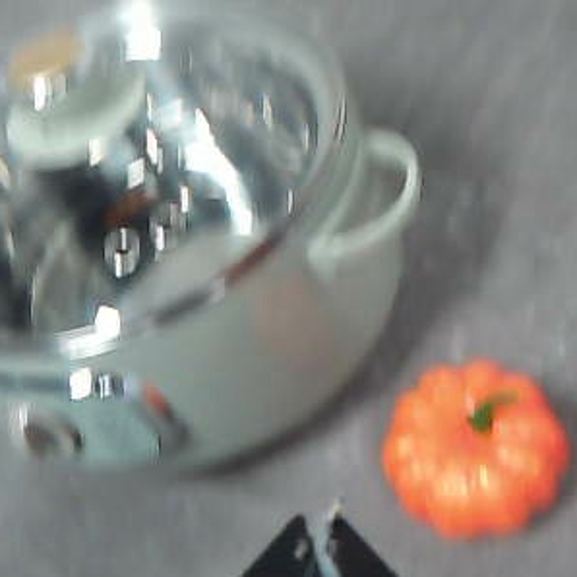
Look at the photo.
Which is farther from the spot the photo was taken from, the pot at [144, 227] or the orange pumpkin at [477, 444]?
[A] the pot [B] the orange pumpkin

A

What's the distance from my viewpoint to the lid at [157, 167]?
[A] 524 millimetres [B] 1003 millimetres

A

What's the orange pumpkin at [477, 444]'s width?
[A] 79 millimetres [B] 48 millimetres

A

